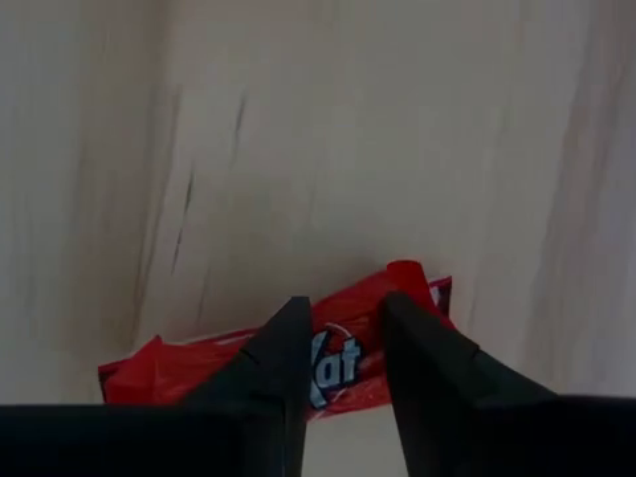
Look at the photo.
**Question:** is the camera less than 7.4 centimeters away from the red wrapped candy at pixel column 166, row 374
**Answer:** No

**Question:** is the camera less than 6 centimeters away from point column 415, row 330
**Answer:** No

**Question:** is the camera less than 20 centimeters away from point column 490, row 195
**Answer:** Yes

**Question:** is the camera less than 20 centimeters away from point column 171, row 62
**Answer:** Yes

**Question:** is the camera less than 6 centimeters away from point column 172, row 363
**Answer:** No

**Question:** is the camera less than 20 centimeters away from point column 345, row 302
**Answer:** Yes

